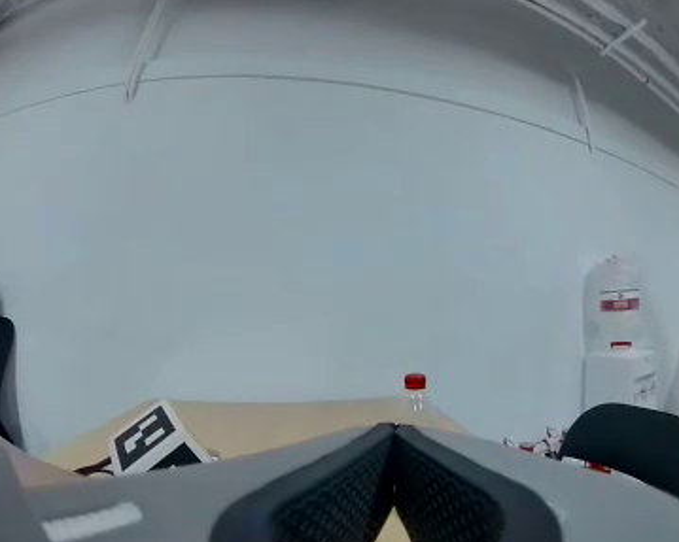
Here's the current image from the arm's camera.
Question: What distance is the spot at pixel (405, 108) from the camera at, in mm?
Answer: 1179 millimetres.

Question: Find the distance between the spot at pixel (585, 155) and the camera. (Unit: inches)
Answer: 48.5 inches.

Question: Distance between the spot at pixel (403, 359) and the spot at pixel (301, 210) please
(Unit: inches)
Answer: 26.6 inches.

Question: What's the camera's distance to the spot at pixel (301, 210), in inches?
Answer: 42.4 inches.

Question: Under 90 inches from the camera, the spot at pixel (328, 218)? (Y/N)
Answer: Y.

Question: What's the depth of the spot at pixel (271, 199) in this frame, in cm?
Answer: 107.7 centimetres.

